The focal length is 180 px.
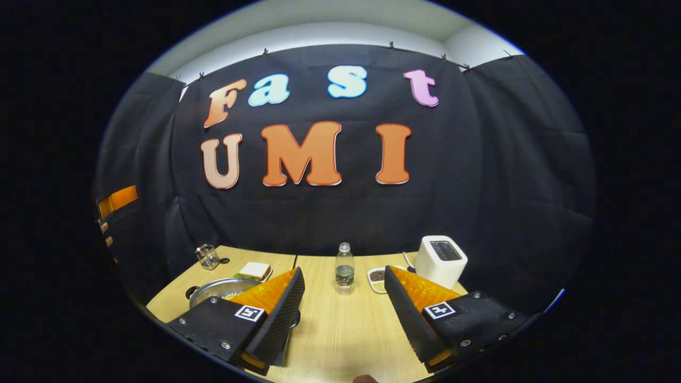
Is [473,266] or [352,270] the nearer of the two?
[352,270]

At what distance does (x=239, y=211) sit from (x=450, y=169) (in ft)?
3.373

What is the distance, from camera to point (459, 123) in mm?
644

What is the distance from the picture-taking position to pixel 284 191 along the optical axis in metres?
0.685

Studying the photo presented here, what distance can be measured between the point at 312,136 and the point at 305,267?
1.961ft

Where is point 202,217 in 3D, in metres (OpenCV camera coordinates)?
(-0.748, 0.135, 0.685)

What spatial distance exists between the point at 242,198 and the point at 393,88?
0.908 meters

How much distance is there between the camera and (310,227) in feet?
2.376

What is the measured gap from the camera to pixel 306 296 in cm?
44.6

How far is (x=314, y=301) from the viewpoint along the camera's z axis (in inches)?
16.68

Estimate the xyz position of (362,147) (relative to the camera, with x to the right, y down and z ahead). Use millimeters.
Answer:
(85, -226, 670)

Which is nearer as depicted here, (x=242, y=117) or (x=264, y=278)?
(x=264, y=278)

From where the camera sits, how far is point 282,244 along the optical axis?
731 mm

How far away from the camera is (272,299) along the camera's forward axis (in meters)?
0.087

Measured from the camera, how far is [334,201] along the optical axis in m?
0.707

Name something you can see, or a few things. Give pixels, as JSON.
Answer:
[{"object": "table", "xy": [340, 329]}]

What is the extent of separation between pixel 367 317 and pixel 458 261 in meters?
0.315

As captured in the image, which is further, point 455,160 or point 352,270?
point 455,160
